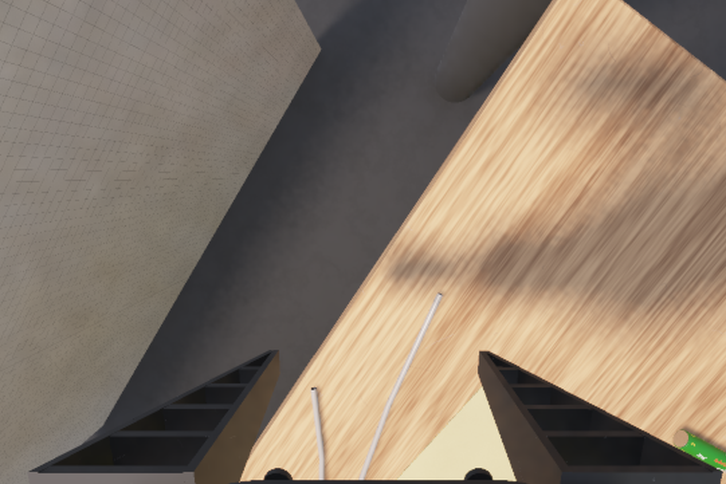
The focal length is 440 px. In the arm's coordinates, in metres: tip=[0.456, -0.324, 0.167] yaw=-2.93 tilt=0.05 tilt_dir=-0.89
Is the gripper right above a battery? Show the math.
Battery: at (713, 456)
Where the gripper would land: (383, 295)
Gap right in the picture ≈ 0.180 m
Gap up in the picture ≈ -0.086 m
Picture right, in the arm's axes = (cos(yaw), sin(yaw)) = (cos(-2.93), sin(-2.93)) = (-0.978, -0.210)
Picture up, in the arm's axes = (-sin(yaw), cos(yaw)) = (0.210, -0.978)
Move = gap right × picture right + gap up × picture up = 0.180 × (-0.978, -0.210) + (-0.086) × (0.210, -0.978) = (-0.194, 0.046) m
New position = tip + move = (0.456, -0.324) + (-0.194, 0.046) = (0.262, -0.278) m
Distance to move = √((-0.194)² + 0.046²) = 0.199 m
Lined up (within 0.02 m)? 0.199 ≥ 0.02, so no
